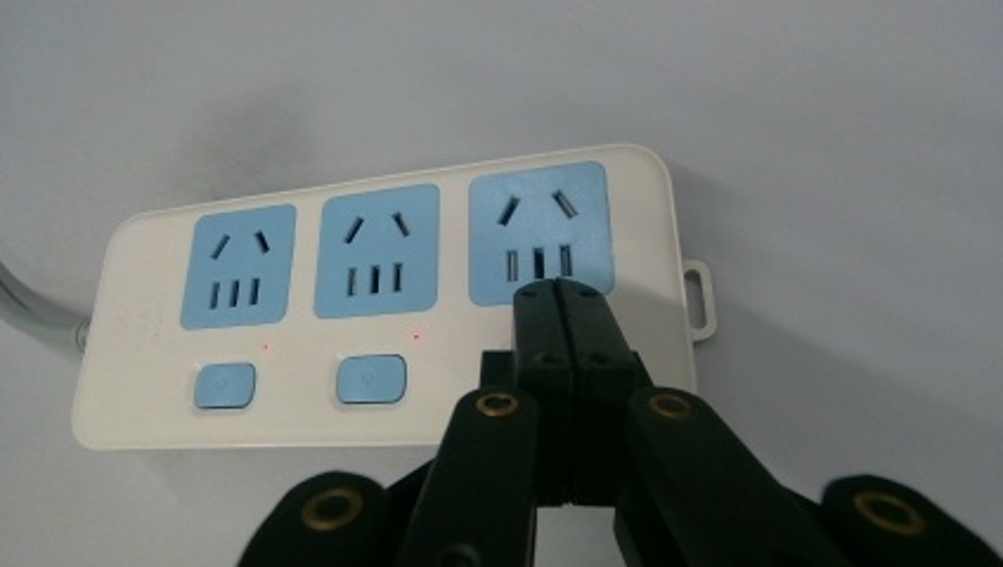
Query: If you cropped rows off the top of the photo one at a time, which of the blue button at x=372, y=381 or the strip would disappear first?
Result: the strip
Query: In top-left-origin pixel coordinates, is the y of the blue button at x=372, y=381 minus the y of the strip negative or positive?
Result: positive
